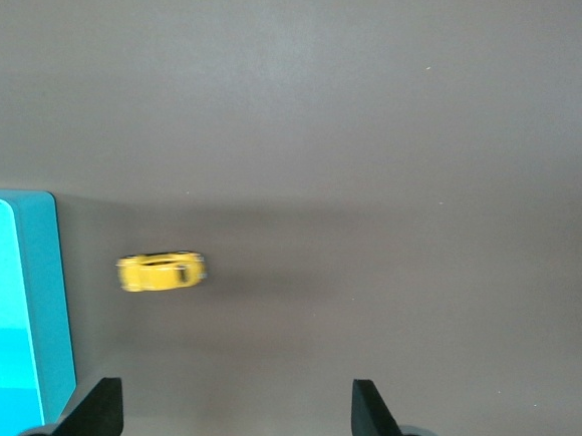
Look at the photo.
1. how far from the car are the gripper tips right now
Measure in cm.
31.6 cm
